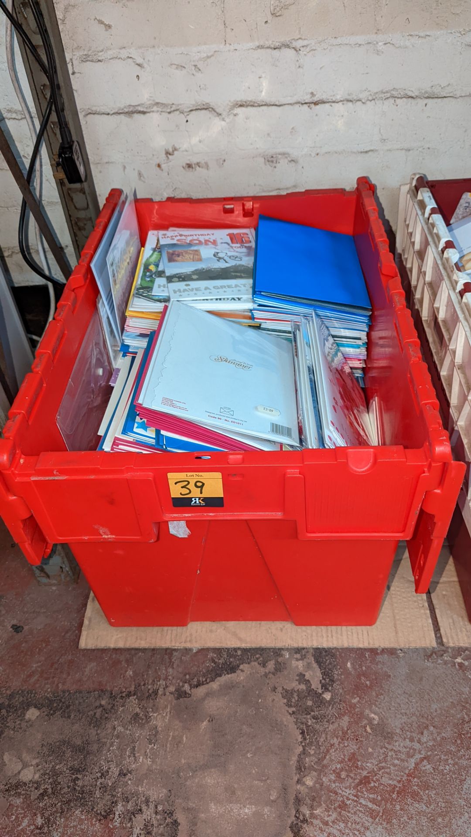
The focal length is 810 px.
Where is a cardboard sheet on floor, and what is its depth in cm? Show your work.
Position in the image: (386, 630)
Edge pixels: (80, 640), (429, 617)
Size in the image = √((429 - 80)² + (640 - 617)²) = 350 px
True size ≈ 38.8 cm
Distance from the camera = focal length · true size / size in the image = 810 · 38.8 / 350 = 89.8 cm
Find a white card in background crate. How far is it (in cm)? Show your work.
Position in the image: (222, 376)
Edge pixels: (157, 346), (296, 412)
Size in the image = √((296 - 157)² + (412 - 346)²) = 154 px
True size ≈ 16.1 cm
Distance from the camera = focal length · true size / size in the image = 810 · 16.1 / 154 = 84.7 cm
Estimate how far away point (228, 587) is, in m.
0.851
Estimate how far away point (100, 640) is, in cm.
89.6
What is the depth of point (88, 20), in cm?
91.6
